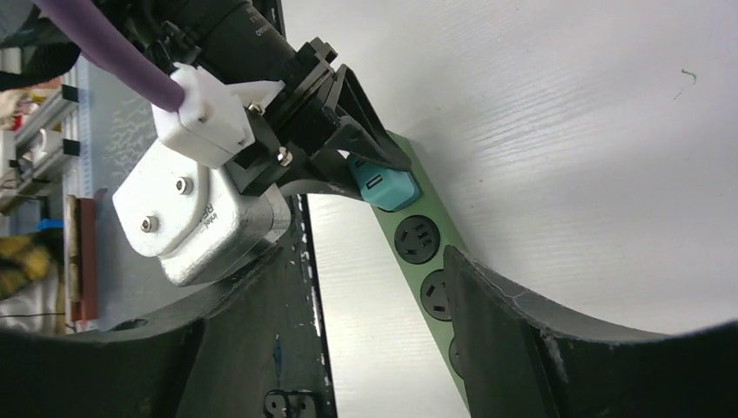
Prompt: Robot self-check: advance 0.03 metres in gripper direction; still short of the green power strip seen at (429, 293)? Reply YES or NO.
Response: YES.

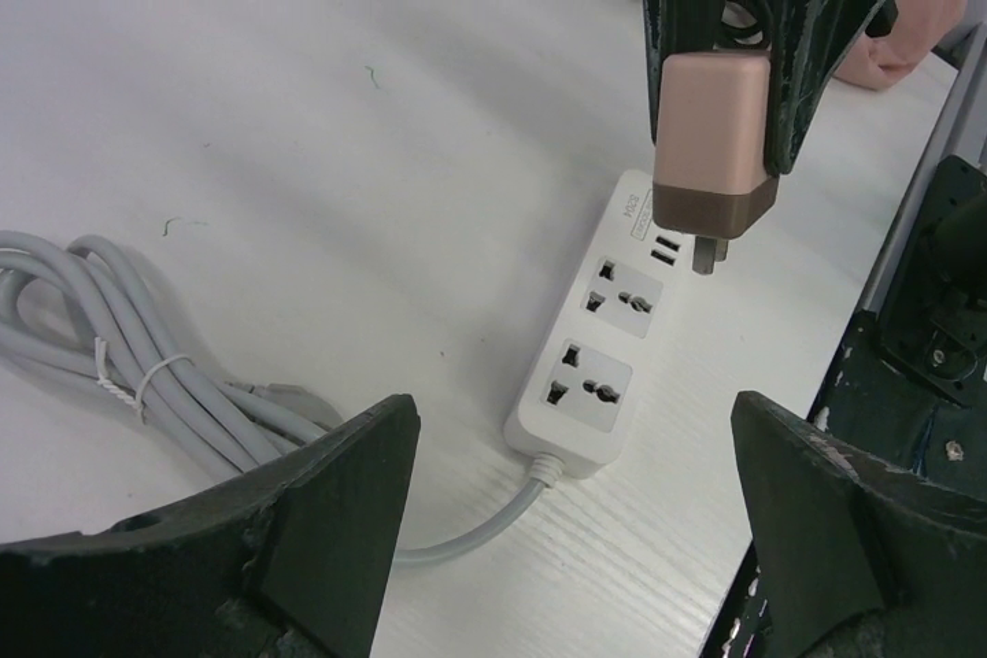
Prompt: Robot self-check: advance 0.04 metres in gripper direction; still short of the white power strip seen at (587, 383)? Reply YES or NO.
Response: YES.

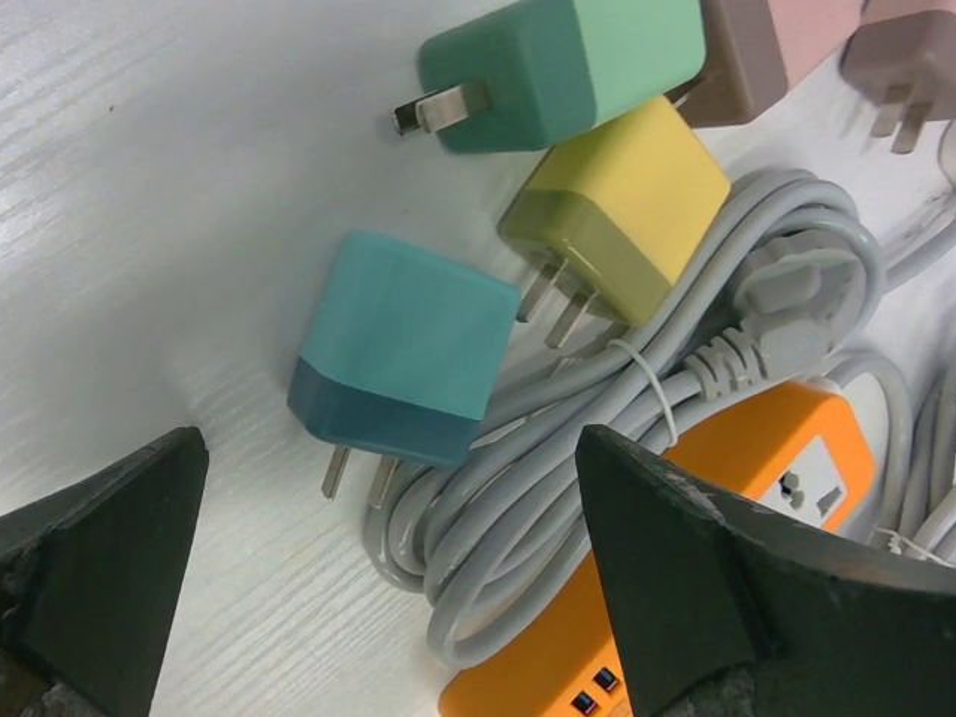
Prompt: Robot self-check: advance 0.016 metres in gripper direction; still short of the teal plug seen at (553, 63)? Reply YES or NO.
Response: YES.

